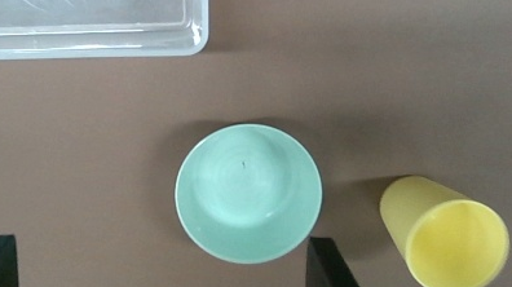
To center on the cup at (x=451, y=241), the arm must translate right.
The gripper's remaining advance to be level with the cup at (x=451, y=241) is 25 cm.
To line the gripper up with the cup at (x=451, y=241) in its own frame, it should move 23 cm right and 10 cm down.
